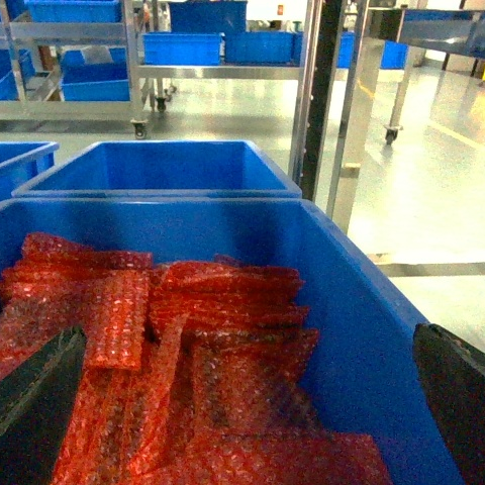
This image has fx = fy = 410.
**Does the end effector need a leftward or rightward shift to align with the large blue plastic bin at (290, 232)?**
right

**Estimate how far from the lens the large blue plastic bin at (290, 232) is. Report lengths in cm.**
roughly 46.5 cm

